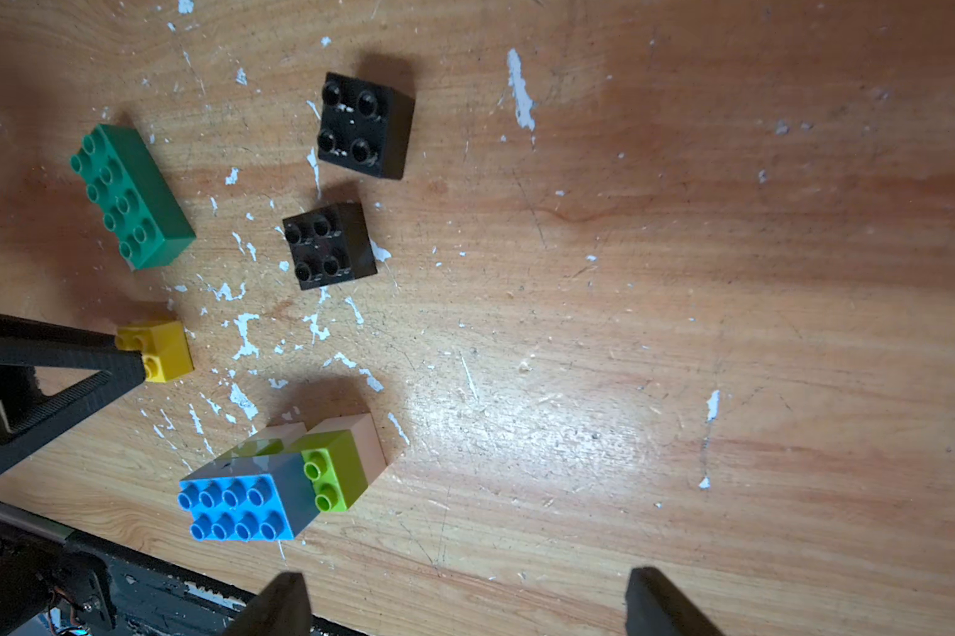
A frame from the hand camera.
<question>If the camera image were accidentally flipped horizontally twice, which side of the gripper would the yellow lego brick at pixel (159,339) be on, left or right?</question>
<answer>Left.</answer>
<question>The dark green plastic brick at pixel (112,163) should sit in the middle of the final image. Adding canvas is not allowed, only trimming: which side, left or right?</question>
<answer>Right.</answer>
